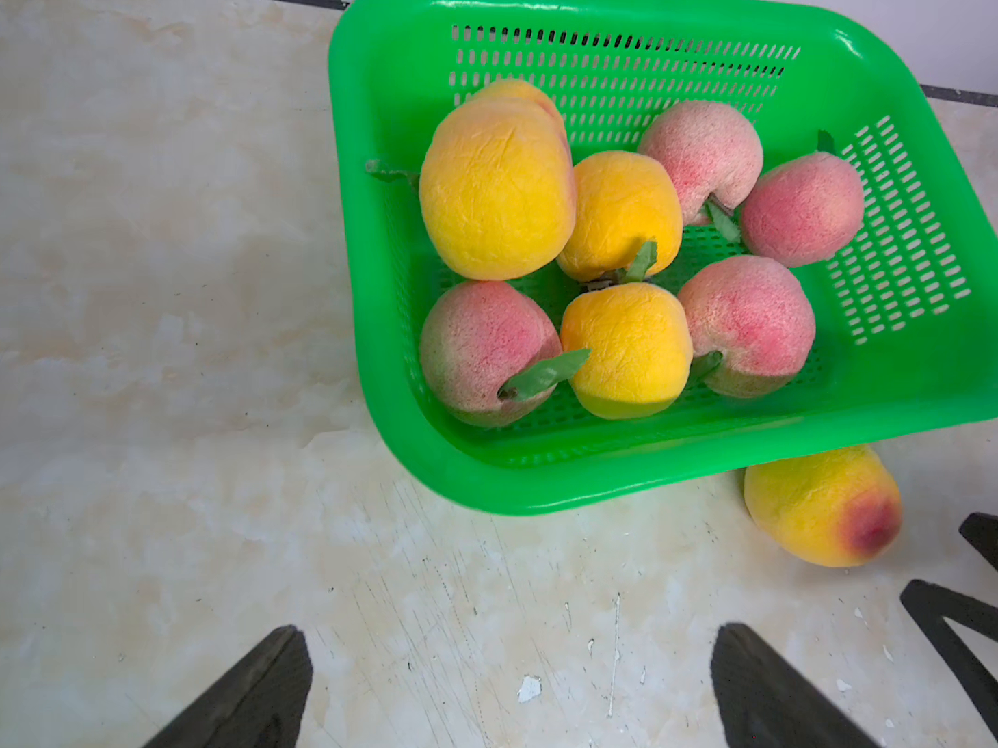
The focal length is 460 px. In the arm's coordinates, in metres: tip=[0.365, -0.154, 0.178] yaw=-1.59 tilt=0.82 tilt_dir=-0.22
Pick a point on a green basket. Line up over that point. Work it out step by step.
Green basket: pixel (553, 490)
Going straight down, the gripper lands at: (443, 600)
Gap right in the image ≈ 0.033 m
Gap up in the image ≈ 0.043 m
Image right, in the arm's axes = (cos(yaw), sin(yaw)) = (cos(-1.59), sin(-1.59)) = (-0.019, -1.000)
Image up, in the arm's axes = (-sin(yaw), cos(yaw)) = (1.000, -0.019)
Move = gap right * image right + gap up * image up = 0.033 * (-0.019, -1.000) + 0.043 * (1.000, -0.019) = (0.042, -0.034) m
Target = tip + move = (0.365, -0.154) + (0.042, -0.034) = (0.407, -0.188) m
Distance to move = sqrt(0.042^2 + (-0.034)^2) = 0.054 m
Lined up before moving (within 0.02 m)? 0.054 >= 0.02, so no
